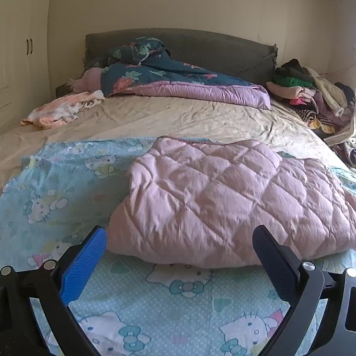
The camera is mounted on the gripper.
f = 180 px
quick check: the beige sheet seen at (179,118) or the grey headboard seen at (208,48) closer to cam?
[1] the grey headboard [2] the beige sheet
Answer: 2
Is point (46,235) nearer than 0.2 meters to the camera or not?
[1] No [2] Yes
Answer: 1
How far is the beige sheet seen at (179,118) from the light-blue cartoon-cat sheet seen at (179,311)?
[1] 1.85 meters [2] 1.18 meters [3] 0.75 meters
Answer: 3
Of the light-blue cartoon-cat sheet seen at (179,311) and point (109,80), which one is farther from the camera?
[1] the light-blue cartoon-cat sheet seen at (179,311) [2] point (109,80)
Answer: 2
Is point (197,215) further away from the camera than point (195,27)?
[1] No [2] Yes
Answer: 1
